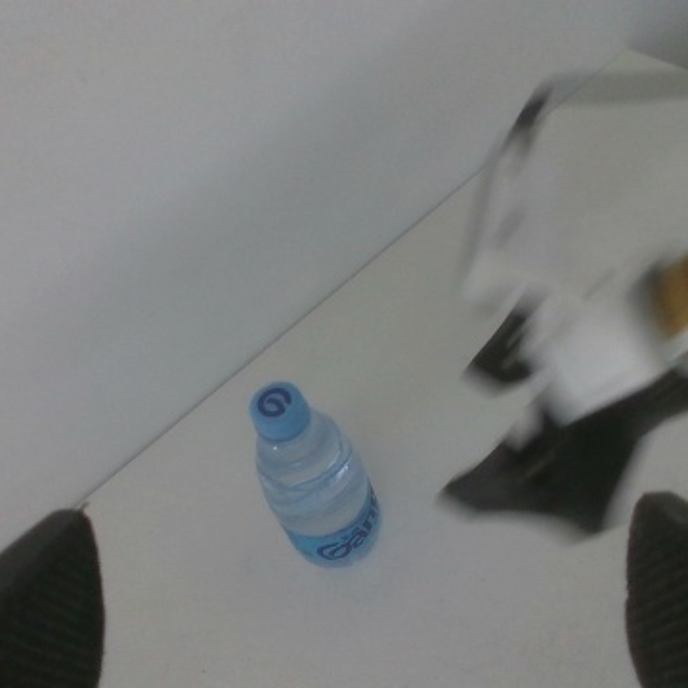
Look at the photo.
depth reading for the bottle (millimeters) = 516
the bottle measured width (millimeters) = 62
